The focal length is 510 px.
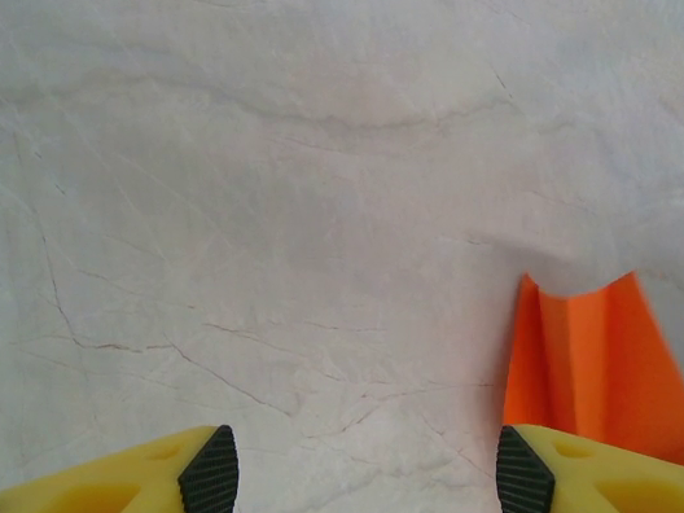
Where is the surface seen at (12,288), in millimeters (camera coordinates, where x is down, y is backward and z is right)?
(12, -191, -122)

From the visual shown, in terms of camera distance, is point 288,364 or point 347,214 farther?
point 347,214

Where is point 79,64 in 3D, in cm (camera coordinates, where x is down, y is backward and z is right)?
(-8.1, -21.6, -11.0)

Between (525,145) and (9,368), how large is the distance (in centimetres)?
30.0

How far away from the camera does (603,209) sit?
0.352 m

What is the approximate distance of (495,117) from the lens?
1.051 ft

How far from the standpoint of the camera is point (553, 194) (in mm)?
331

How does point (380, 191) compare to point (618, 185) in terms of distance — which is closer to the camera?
point (380, 191)

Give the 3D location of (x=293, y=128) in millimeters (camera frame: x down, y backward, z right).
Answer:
(-64, -255, -24)

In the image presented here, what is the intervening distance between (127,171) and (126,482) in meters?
0.172

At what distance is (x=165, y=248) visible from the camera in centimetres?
21.7

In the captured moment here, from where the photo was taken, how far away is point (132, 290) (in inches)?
8.22

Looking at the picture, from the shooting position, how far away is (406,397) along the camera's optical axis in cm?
25.5

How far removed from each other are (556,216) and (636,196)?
0.306 ft

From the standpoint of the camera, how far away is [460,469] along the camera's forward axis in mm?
261

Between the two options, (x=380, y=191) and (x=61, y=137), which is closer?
(x=61, y=137)

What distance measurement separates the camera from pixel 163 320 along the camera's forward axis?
0.212 metres

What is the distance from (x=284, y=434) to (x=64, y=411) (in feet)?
0.286

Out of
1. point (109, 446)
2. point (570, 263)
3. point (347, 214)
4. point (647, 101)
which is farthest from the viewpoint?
point (647, 101)

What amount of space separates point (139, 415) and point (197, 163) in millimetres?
109

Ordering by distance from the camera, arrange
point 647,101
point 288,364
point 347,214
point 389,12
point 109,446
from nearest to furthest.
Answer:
point 109,446, point 288,364, point 347,214, point 389,12, point 647,101

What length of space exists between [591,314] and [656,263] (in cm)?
10.7

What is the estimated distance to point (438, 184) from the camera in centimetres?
28.9
